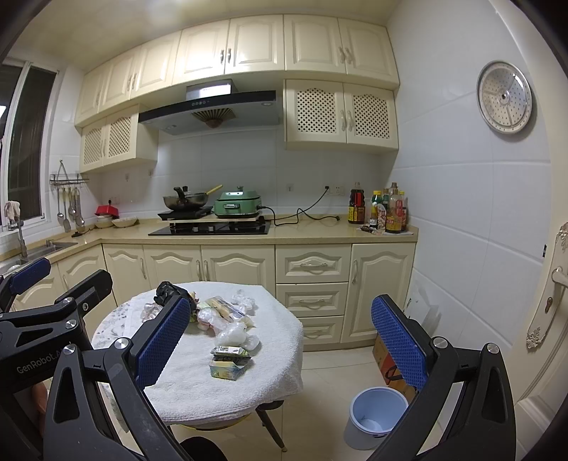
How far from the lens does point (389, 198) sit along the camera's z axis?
1.144m

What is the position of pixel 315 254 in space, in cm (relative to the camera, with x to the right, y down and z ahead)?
(18.1, 10.9, 108.1)

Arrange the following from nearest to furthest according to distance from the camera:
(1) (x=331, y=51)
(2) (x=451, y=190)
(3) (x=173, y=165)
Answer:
(2) (x=451, y=190)
(1) (x=331, y=51)
(3) (x=173, y=165)

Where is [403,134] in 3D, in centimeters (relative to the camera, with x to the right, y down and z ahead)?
(75.5, -59.4, 107.5)

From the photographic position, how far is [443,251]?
2.638 feet

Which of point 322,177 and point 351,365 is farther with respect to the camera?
point 322,177

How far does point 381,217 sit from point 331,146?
55.6 cm

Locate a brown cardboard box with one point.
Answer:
(385, 358)

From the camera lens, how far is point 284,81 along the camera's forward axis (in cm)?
110.4

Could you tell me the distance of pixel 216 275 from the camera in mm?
1120

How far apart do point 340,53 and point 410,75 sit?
0.435 metres

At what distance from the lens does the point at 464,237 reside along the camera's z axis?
658mm

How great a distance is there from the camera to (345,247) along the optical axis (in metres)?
1.069

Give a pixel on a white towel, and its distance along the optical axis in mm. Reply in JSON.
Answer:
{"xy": [199, 387], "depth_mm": 286}

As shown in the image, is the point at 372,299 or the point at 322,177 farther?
the point at 322,177

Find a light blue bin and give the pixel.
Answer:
(378, 415)

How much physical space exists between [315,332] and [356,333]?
26.9 cm

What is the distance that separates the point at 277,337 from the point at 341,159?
139.6 centimetres

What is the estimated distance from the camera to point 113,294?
1186 millimetres

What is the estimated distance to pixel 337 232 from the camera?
3.828ft
